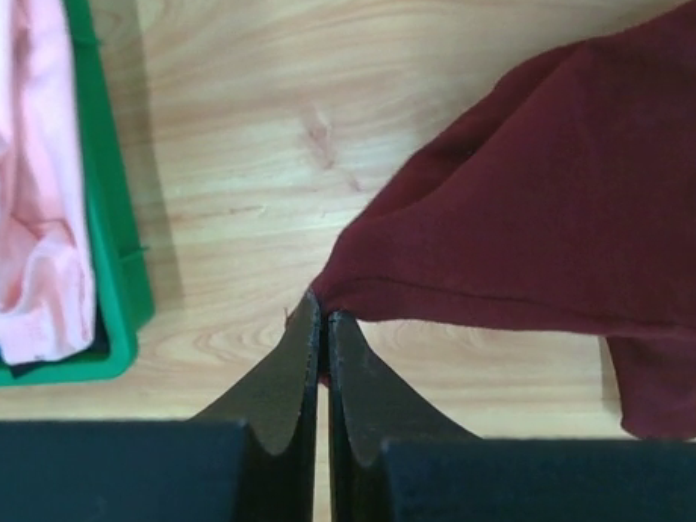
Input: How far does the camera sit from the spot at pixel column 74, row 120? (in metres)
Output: 0.285 m.
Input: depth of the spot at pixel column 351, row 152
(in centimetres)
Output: 33.6 cm.
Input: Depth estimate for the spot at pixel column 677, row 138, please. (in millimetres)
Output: 251 mm.
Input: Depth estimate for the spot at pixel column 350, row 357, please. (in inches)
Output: 4.1 in.
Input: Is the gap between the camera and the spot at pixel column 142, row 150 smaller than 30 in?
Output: Yep.
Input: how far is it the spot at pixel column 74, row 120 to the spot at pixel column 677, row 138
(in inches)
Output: 11.0 in.
